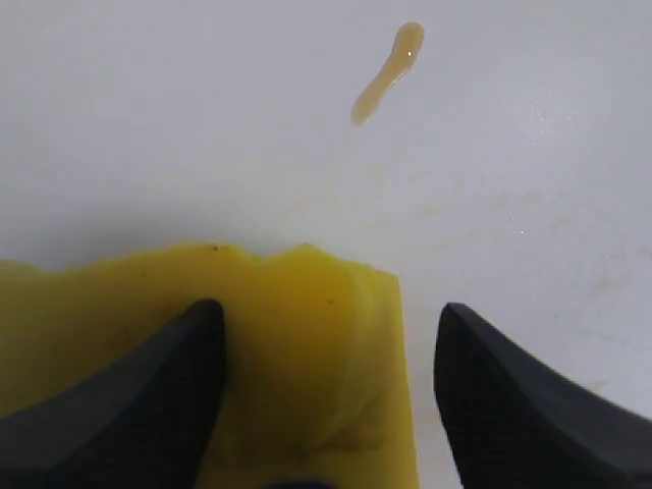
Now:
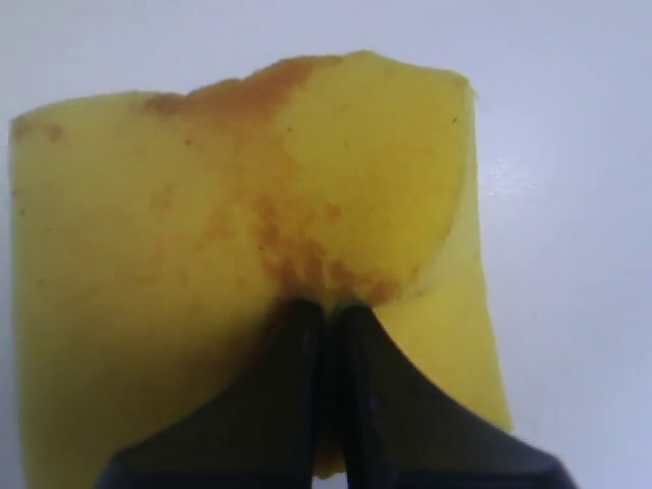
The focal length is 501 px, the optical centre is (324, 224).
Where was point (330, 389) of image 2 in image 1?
on the gripper
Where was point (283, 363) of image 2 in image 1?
on the gripper
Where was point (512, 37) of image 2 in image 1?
out of view
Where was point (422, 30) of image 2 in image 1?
out of view
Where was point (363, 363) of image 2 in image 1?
on the gripper
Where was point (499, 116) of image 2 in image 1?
out of view
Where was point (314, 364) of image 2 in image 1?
on the gripper
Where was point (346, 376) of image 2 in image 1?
on the gripper
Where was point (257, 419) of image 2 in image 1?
on the gripper
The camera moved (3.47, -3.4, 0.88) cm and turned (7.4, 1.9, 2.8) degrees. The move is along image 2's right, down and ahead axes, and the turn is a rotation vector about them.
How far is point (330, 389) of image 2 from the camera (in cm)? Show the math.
Match in image 1: it moves with the camera, so can't triangulate
Estimated depth ≈ 11.3 cm
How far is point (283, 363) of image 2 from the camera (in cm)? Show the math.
Match in image 1: it moves with the camera, so can't triangulate
Estimated depth ≈ 8.6 cm
